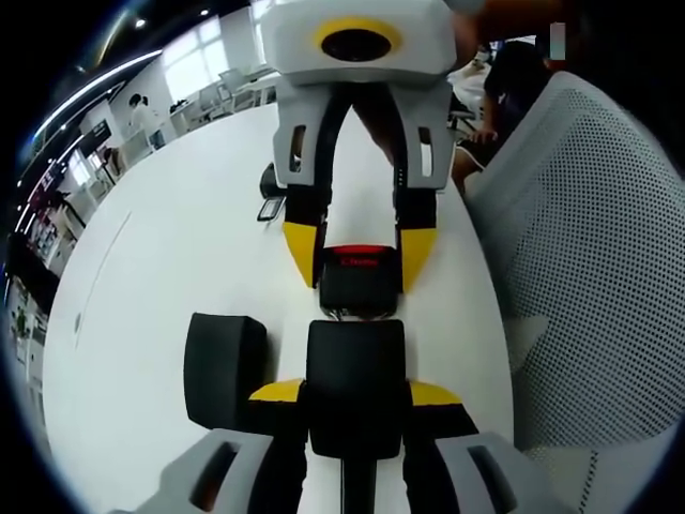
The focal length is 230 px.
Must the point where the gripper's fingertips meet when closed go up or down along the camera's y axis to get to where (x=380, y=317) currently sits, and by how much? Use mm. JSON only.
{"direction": "up", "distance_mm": 29}

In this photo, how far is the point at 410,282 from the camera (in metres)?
0.150

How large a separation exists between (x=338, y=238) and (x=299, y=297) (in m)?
0.060

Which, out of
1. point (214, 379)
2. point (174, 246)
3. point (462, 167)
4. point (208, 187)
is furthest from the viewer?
point (462, 167)

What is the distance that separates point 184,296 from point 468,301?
0.774ft

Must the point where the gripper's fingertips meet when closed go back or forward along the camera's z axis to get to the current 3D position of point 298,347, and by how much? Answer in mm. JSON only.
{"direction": "forward", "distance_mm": 25}

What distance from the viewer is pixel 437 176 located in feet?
0.373

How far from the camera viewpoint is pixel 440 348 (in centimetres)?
13.4

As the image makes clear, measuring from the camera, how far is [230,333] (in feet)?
0.377

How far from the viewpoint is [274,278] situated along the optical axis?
0.554 ft

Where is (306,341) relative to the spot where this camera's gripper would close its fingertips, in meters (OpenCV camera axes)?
(-0.033, -0.014, 0.027)

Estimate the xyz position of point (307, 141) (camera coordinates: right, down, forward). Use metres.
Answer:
(-0.027, -0.078, 0.118)

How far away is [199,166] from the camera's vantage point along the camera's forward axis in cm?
29.8

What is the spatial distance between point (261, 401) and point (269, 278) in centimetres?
10.6

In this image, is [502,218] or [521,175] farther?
[502,218]

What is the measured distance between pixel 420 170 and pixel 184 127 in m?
4.226

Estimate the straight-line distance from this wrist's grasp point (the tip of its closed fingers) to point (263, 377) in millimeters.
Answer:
64

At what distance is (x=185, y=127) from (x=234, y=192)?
4.039 meters

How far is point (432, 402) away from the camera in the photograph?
7.9 cm

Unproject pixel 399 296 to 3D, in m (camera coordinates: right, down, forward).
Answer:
(0.033, 0.016, 0.156)

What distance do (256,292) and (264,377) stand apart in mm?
65

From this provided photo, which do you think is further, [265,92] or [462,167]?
[265,92]

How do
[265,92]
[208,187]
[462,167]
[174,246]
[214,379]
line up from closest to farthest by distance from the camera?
[214,379], [174,246], [208,187], [462,167], [265,92]

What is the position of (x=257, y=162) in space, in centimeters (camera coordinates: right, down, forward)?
(-13.2, -15.4, 27.0)

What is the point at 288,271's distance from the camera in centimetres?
17.2

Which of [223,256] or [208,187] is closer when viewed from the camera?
[223,256]

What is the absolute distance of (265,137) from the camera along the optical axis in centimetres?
31.9
